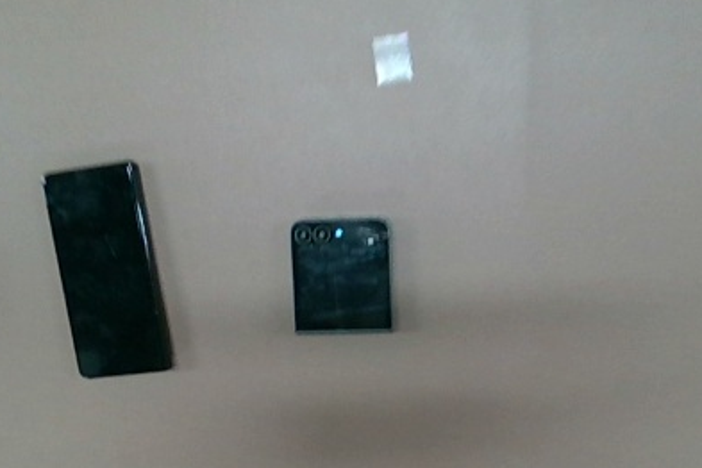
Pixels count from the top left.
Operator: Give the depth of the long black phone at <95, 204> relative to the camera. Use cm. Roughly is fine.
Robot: Approximately 51cm.
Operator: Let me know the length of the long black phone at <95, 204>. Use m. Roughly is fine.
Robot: I make the long black phone at <95, 204> about 0.15m.
